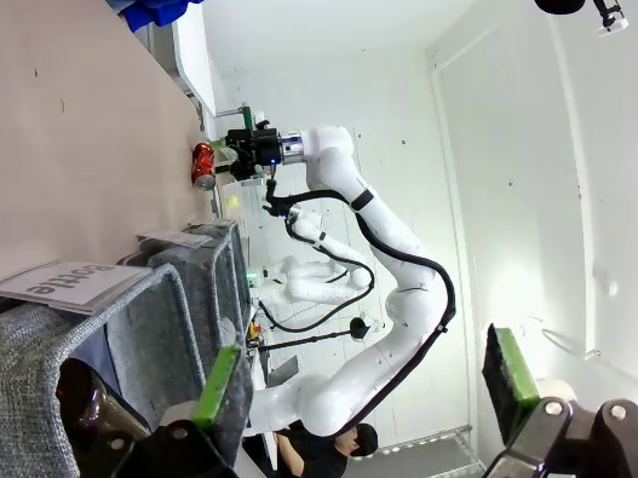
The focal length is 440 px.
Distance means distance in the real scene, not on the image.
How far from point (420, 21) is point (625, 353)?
2.71m

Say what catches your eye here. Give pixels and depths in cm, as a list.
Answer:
- Bottle basket [51, 349]: 16.5 cm

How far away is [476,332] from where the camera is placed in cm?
366.1

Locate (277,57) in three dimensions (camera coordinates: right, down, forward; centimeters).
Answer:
(-34.3, -157.1, 356.5)

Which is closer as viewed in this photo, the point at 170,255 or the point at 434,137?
the point at 170,255

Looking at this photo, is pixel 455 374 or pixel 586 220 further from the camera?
pixel 455 374

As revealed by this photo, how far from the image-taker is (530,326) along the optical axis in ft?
9.04

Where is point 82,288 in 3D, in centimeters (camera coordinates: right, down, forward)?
(-15.3, 3.3, 25.6)

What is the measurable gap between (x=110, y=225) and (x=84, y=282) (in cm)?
21.1

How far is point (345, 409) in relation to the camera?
0.93 m

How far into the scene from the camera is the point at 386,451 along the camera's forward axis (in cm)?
391.3

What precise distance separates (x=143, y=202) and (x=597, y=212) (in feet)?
7.30

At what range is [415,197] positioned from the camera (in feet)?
12.38

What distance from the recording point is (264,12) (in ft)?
9.19

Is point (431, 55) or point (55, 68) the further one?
point (431, 55)

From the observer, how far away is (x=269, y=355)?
2.70 meters

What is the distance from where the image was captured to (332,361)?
11.796ft

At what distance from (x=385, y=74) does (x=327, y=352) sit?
247.3 cm
